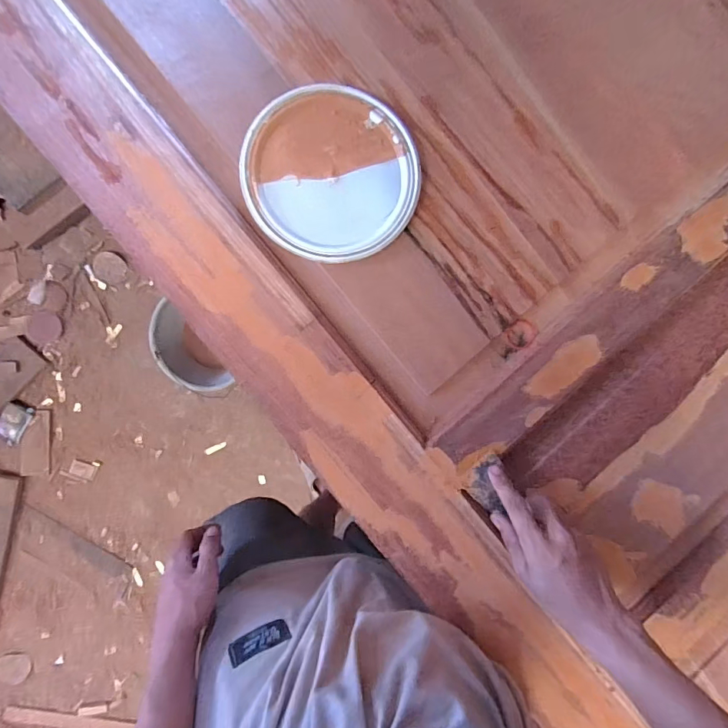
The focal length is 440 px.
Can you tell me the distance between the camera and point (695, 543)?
49.7 cm

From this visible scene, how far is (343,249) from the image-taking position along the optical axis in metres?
0.455

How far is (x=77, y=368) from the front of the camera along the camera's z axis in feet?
4.107

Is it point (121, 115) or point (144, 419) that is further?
point (144, 419)

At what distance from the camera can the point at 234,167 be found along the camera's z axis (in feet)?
1.467

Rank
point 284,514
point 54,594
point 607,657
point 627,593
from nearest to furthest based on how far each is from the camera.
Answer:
point 607,657
point 627,593
point 284,514
point 54,594

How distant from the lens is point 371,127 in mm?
460

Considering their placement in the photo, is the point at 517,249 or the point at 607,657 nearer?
the point at 607,657

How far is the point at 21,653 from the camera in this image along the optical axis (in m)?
1.241

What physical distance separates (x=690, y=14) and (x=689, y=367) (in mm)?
411

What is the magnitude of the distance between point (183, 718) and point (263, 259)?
1.351ft

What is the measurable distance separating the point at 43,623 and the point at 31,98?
4.677 feet

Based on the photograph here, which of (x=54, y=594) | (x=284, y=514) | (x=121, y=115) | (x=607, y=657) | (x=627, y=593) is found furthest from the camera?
(x=54, y=594)

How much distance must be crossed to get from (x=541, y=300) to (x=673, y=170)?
0.716 feet

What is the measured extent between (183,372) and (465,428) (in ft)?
2.926

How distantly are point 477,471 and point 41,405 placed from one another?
126.5 centimetres

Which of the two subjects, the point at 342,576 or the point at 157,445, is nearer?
the point at 342,576

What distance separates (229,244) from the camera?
43.9cm

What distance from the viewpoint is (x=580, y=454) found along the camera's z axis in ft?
1.589

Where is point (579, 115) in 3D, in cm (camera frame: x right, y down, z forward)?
(23.7, -27.4, 48.8)

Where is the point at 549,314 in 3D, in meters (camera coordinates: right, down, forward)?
(0.202, -0.054, 0.483)

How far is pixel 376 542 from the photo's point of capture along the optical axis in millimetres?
451

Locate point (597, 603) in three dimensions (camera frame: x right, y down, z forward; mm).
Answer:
(208, 213, 394)
